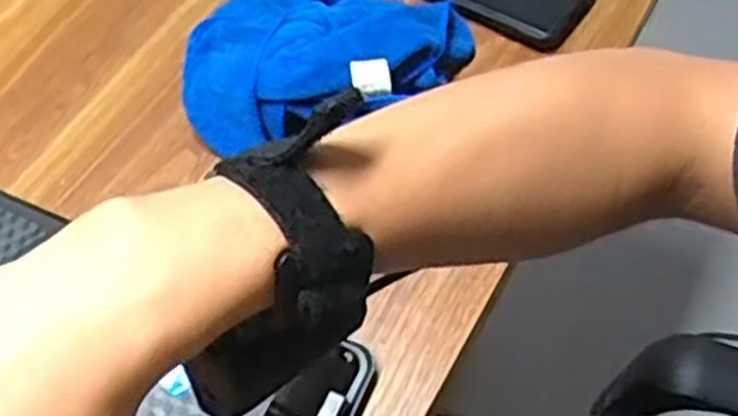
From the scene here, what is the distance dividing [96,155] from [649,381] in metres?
0.438

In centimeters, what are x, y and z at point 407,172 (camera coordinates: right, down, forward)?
(1.3, -1.2, 29.3)

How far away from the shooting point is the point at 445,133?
304 mm

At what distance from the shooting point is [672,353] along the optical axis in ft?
2.043

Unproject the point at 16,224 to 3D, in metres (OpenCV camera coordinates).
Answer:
(-0.228, 0.011, 0.554)

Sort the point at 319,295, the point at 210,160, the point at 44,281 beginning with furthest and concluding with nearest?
the point at 210,160, the point at 319,295, the point at 44,281

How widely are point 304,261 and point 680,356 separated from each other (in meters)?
0.438

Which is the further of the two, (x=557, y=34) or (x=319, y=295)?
(x=557, y=34)

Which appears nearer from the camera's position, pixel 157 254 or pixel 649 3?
pixel 157 254

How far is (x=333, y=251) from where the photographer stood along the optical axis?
271 millimetres

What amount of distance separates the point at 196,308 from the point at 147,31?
52.2cm

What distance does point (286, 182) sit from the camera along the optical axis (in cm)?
27.4

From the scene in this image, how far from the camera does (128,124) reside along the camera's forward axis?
25.81 inches

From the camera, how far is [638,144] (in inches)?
12.56

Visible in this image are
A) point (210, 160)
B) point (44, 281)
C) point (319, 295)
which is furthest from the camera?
point (210, 160)

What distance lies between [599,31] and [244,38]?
11.13 inches

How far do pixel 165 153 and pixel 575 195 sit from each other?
1.293 feet

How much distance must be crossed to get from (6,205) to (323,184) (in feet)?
1.225

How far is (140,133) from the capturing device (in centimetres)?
65.2

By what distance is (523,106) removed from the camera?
0.316 m

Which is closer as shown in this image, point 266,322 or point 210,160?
point 266,322

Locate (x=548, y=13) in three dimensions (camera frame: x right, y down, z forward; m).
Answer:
(0.140, -0.151, 0.668)

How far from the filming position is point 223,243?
10.26 inches
